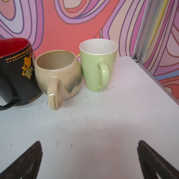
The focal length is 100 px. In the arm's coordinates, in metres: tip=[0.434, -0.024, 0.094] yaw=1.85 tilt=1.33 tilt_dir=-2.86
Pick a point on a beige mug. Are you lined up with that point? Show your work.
Beige mug: pixel (59, 73)
Where the gripper would land if lowered straight down: (88, 170)
Error right in the image ~ -0.049 m
Error up in the image ~ 0.115 m
Image right, in the arm's axes = (cos(yaw), sin(yaw)) = (cos(1.85), sin(1.85)) = (-0.276, 0.961)
Image up, in the arm's axes = (-sin(yaw), cos(yaw)) = (-0.961, -0.276)
Move = error right * image right + error up * image up = -0.049 * (-0.276, 0.961) + 0.115 * (-0.961, -0.276) = (-0.097, -0.079) m
New position = tip + move = (0.434, -0.024) + (-0.097, -0.079) = (0.337, -0.103) m
Length of the move = sqrt((-0.097)**2 + (-0.079)**2) = 0.125 m
Lined up (within 0.02 m)? 0.125 >= 0.02, so no
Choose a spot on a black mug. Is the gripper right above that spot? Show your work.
Black mug: pixel (9, 73)
Where the gripper would land if lowered straight down: (88, 170)
Error right in the image ~ -0.140 m
Error up in the image ~ 0.119 m
Image right, in the arm's axes = (cos(yaw), sin(yaw)) = (cos(1.85), sin(1.85)) = (-0.276, 0.961)
Image up, in the arm's axes = (-sin(yaw), cos(yaw)) = (-0.961, -0.276)
Move = error right * image right + error up * image up = -0.140 * (-0.276, 0.961) + 0.119 * (-0.961, -0.276) = (-0.076, -0.167) m
New position = tip + move = (0.434, -0.024) + (-0.076, -0.167) = (0.358, -0.191) m
Length of the move = sqrt((-0.076)**2 + (-0.167)**2) = 0.183 m
Lined up (within 0.02 m)? 0.183 >= 0.02, so no
